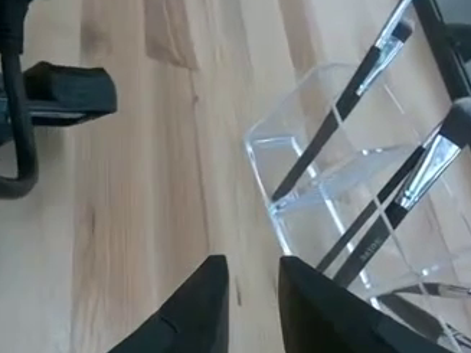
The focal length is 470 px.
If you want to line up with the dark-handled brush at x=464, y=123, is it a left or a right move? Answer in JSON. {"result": "right"}
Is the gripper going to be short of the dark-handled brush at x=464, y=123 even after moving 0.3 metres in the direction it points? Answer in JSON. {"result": false}
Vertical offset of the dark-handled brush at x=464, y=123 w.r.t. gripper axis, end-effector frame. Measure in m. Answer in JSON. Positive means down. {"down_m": -0.002}
